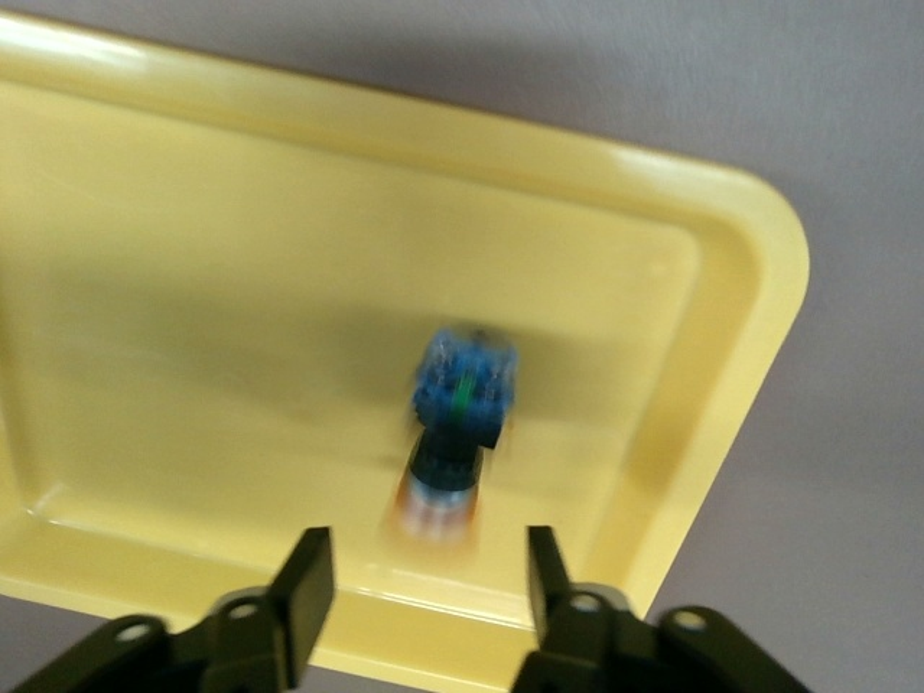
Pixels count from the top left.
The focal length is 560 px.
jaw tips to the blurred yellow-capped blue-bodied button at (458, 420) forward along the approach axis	4.1 centimetres.
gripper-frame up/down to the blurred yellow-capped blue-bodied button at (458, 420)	2.9 centimetres up.
